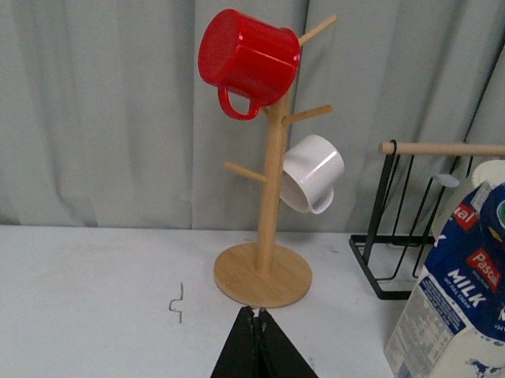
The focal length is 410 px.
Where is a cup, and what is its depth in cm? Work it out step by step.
Position in the image: (314, 166)
Edge pixels: (296, 210), (323, 138)
Size in pixels = √((323 − 296)² + (210 − 138)²) = 77 px
Real size ≈ 9.0 cm
Depth = focal length × real size / size in pixels = 410 × 9.0 / 77 = 47.9 cm
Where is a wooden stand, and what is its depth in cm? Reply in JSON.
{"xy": [260, 274], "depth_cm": 51.9}
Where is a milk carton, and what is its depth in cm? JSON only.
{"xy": [460, 333], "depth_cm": 31.3}
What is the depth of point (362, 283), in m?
0.529
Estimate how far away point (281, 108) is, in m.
0.409
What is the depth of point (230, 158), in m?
0.539
